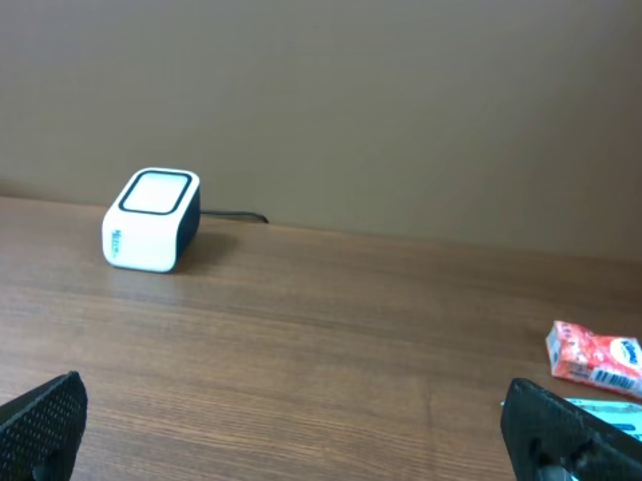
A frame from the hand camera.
Q1. the camera and point [185, 140] less than 0.33 m apart?
[a] No
[b] Yes
A1. a

Q2. Of point [278, 337] and point [388, 409], which sits deeper in the scene?
[a] point [278, 337]
[b] point [388, 409]
A2. a

Q3. Depth estimate for point [159, 315], please.
[a] 0.42 m
[b] 0.29 m
A3. a

Q4. Camera-to-point [590, 321] range?
[a] 0.48 m
[b] 1.39 m
[c] 2.38 m
[d] 0.82 m
A4. a

Q5. Camera-to-point [43, 318] range?
[a] 0.20 m
[b] 0.40 m
A5. b

Q6. Find the distance between point [43, 318] and point [388, 409].
[a] 0.18 m
[b] 0.62 m
[c] 1.15 m
[d] 0.33 m
A6. d

Q7. How far is point [590, 321] away from point [159, 315]?
[a] 0.11 m
[b] 0.28 m
[c] 0.17 m
[d] 0.45 m
A7. d

